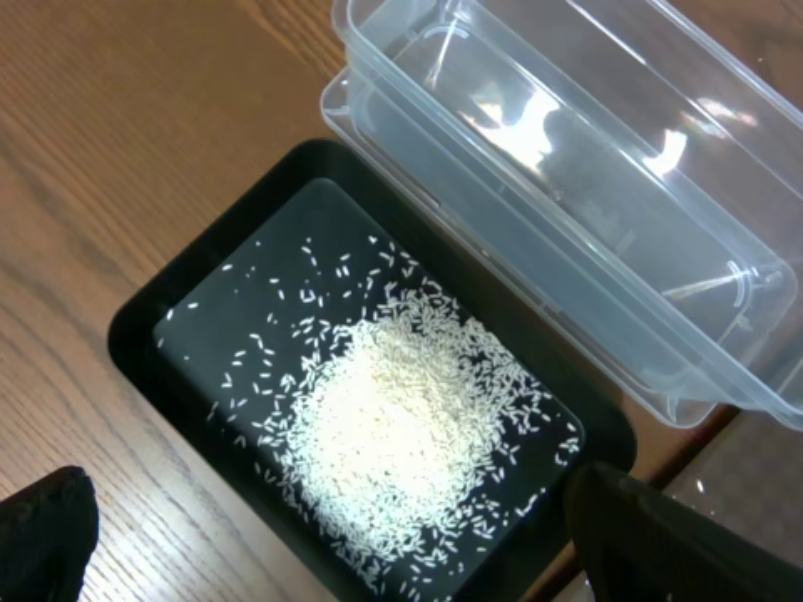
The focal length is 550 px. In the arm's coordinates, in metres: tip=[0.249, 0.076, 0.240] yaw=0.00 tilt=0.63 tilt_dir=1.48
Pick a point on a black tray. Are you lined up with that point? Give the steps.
Black tray: pixel (322, 166)
Going straight down, the gripper lands at: (301, 423)
Gap right in the image ≈ 0.011 m
Gap up in the image ≈ 0.166 m
Image right, in the arm's axes = (cos(yaw), sin(yaw)) = (cos(0.00), sin(0.00)) = (1.000, 0.000)
Image up, in the arm's axes = (-sin(yaw), cos(yaw)) = (0.000, 1.000)
Move = gap right * image right + gap up * image up = 0.011 * (1.000, 0.000) + 0.166 * (0.000, 1.000) = (0.011, 0.166) m
New position = tip + move = (0.249, 0.076) + (0.011, 0.166) = (0.260, 0.242) m
Distance to move = sqrt(0.011^2 + 0.166^2) = 0.166 m
Lined up (within 0.02 m)? 0.166 >= 0.02, so no
